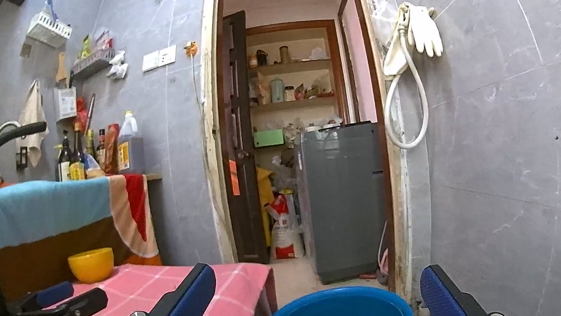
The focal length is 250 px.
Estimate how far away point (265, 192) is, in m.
1.805
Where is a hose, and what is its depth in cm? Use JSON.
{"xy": [392, 135], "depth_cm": 77.6}
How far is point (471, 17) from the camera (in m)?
0.444
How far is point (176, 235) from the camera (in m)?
0.867
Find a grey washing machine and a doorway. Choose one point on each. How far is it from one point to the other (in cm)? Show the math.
Grey washing machine: pixel (338, 166), depth ≈ 126.7 cm
Doorway: pixel (240, 156), depth ≈ 164.0 cm
Difference in the image plane ≈ 64.5 cm
Depth difference = 164.0 − 126.7 = 37.3 cm
Total distance = √(difference in the image plane² + depth difference²) = √(64.5² + 37.3²) = 74.5 cm
